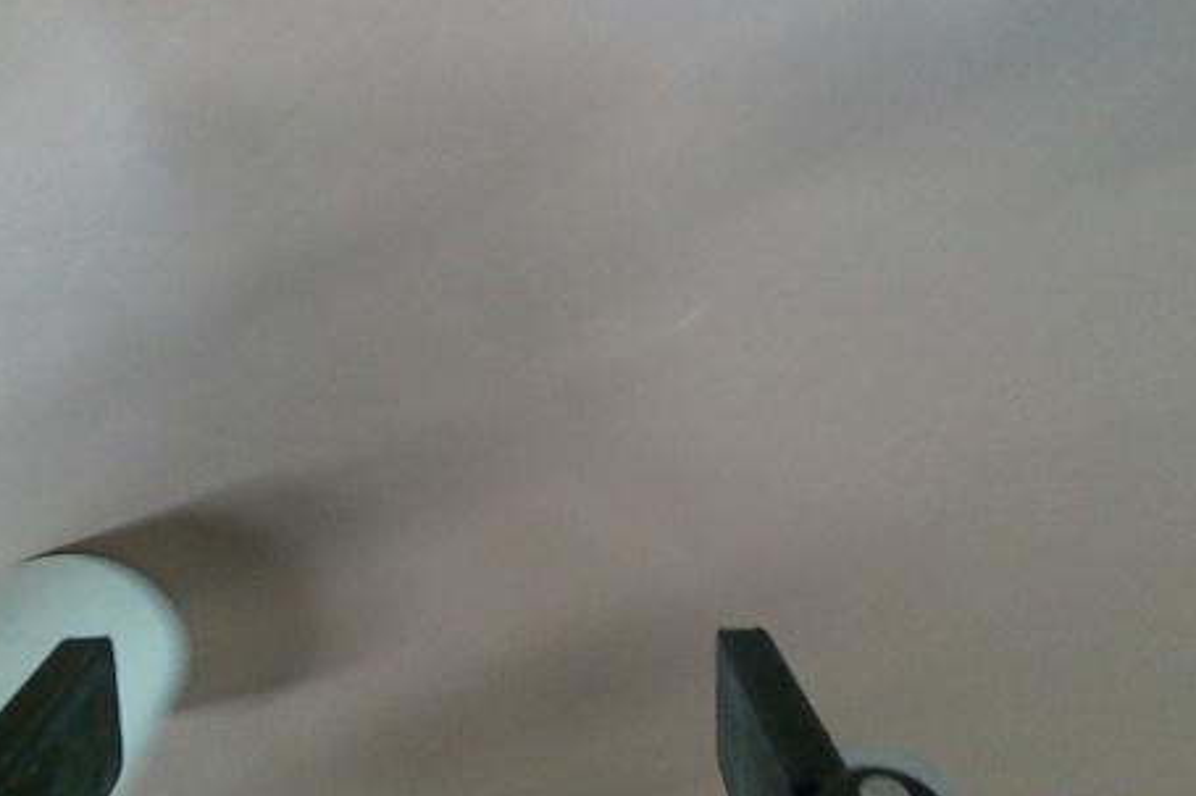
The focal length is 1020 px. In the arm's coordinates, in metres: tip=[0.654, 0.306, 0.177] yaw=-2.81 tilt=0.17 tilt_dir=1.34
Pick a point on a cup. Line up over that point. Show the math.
Cup: at (77, 600)
Where the gripper would land: (502, 316)
Gap right in the image ≈ -0.141 m
Gap up in the image ≈ -0.090 m
Image right, in the arm's axes = (cos(yaw), sin(yaw)) = (cos(-2.81), sin(-2.81)) = (-0.946, -0.326)
Image up, in the arm's axes = (-sin(yaw), cos(yaw)) = (0.326, -0.946)
Move = gap right × image right + gap up × image up = -0.141 × (-0.946, -0.326) + (-0.090) × (0.326, -0.946) = (0.104, 0.131) m
New position = tip + move = (0.654, 0.306) + (0.104, 0.131) = (0.758, 0.437) m
Length of the move = √(0.104² + 0.131²) = 0.167 m
Lined up before the move (within 0.02 m)? 0.167 ≥ 0.02, so no
